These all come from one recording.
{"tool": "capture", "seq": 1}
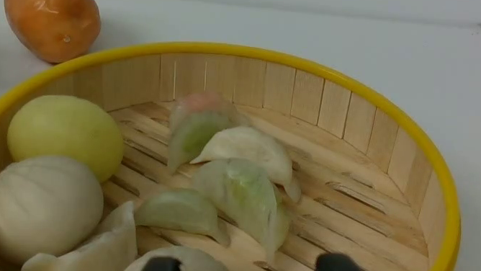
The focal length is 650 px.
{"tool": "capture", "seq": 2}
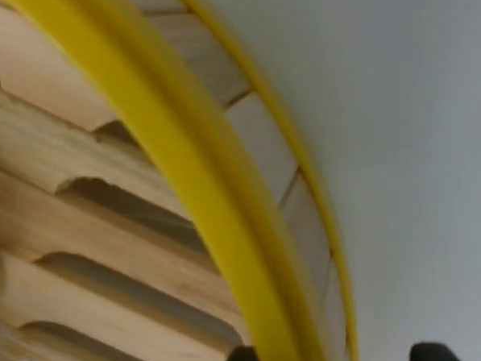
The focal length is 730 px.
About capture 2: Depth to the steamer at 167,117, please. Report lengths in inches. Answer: 3.6 in
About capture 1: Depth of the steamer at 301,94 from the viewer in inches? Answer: 15.3 in
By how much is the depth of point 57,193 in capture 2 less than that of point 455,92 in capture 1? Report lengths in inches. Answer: 13.7 in
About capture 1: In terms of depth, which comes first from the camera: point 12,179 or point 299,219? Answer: point 12,179
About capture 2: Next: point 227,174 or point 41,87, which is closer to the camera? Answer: point 227,174
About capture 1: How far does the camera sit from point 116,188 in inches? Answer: 13.2 in
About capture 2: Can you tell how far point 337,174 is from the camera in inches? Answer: 6.2 in
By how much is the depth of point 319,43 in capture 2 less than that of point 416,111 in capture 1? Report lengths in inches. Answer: 12.1 in
